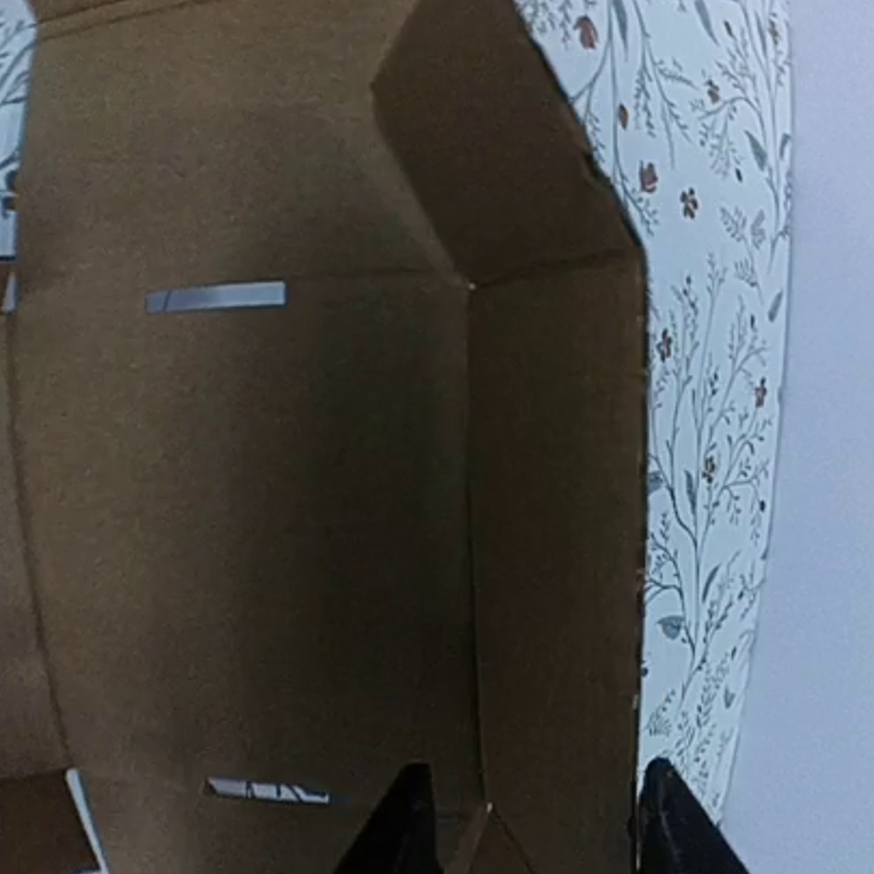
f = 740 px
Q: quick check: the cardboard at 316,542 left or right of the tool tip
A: left
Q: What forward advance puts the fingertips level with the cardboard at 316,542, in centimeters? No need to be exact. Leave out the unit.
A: 6
